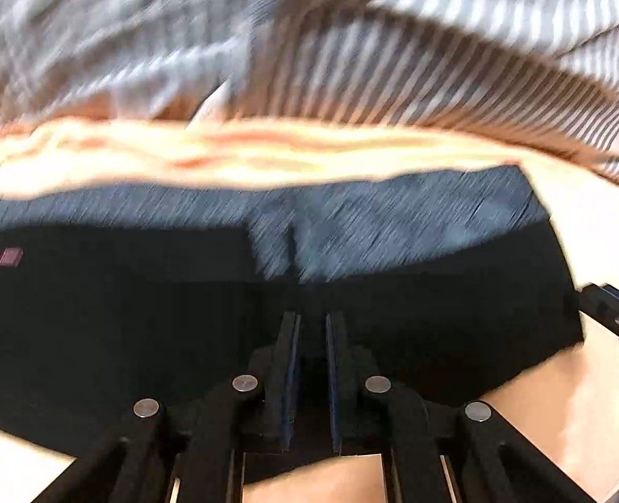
How far off is the spot at (475, 347) from the rumpled grey-and-white striped quilt at pixel (261, 13) (centimeters)? No need to be exact. Answer in a sentence. -> A straight line from the rumpled grey-and-white striped quilt at pixel (261, 13) to the spot at (475, 347) would be 21 centimeters long.
Find out if the rumpled grey-and-white striped quilt at pixel (261, 13) is farther than 9 centimeters from the camera
Write 1 for yes and 0 for no. -> 1
Give me the depth of the dark pants at pixel (105, 326). I need it in centimeters. No need to be exact. Answer in a sentence. -> Seen from the camera, the dark pants at pixel (105, 326) lie at a depth of 14 centimeters.
